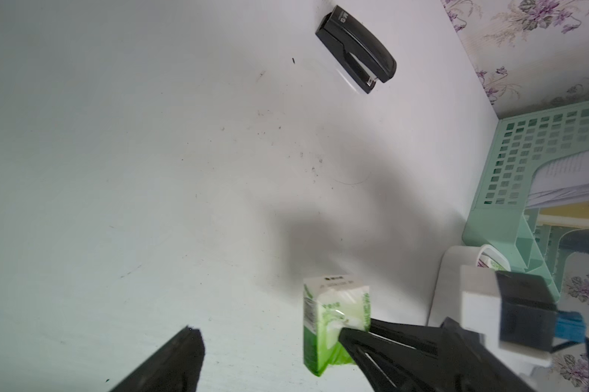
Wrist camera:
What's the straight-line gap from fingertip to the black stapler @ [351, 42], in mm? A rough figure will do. The straight-line distance between the gripper tips and the black stapler @ [351, 42] is 300 millimeters.
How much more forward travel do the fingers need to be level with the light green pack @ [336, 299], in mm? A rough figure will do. In the gripper's forward direction, the gap from the tips to the light green pack @ [336, 299] measures 88 millimeters.
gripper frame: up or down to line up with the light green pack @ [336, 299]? In the gripper's frame, the vertical direction toward the light green pack @ [336, 299] is down.
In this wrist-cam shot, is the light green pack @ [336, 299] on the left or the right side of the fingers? From the hand's current position, the light green pack @ [336, 299] is to the right.
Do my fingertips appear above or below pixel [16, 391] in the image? In the image, the fingertips are above pixel [16, 391].
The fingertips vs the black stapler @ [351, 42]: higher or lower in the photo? In the photo, the fingertips appear lower than the black stapler @ [351, 42].
